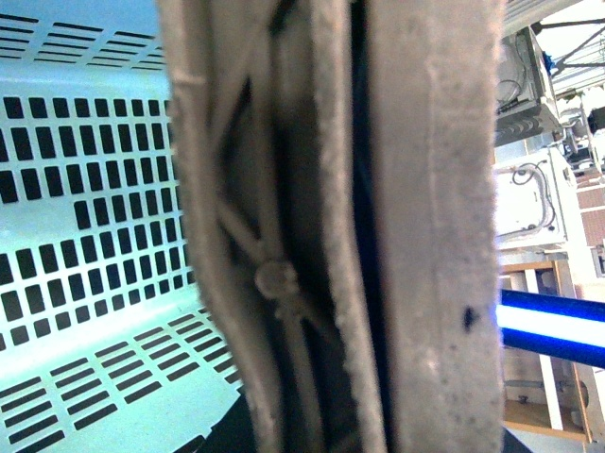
The spot at pixel (77,199) lies at roughly 270 millimetres from the camera.
The spot at pixel (95,182) and the spot at pixel (31,330) sit about 114 millimetres from each other.
From the spot at pixel (95,358) to the spot at pixel (65,410) it is 52 millimetres.
Measured from the camera, the spot at pixel (95,358) is 290 millimetres away.
